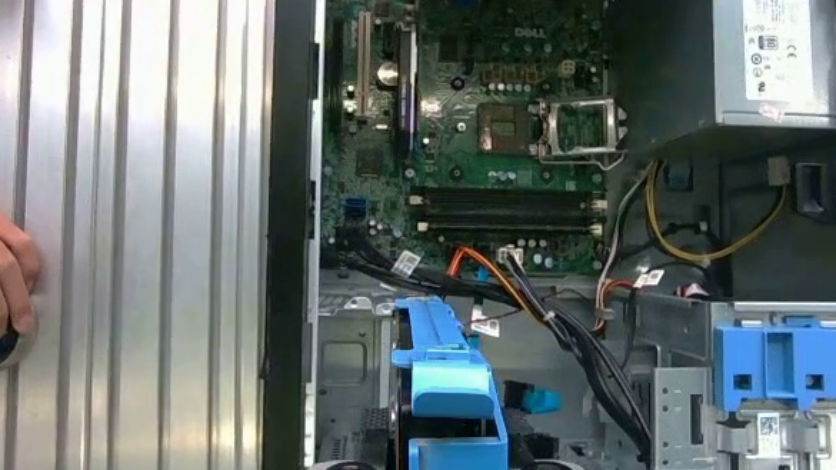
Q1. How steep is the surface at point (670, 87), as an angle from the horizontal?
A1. Approx. 90°

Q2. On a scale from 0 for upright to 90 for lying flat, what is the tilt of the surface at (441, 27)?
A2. Approx. 89°

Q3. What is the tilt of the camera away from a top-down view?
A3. Approx. 5°

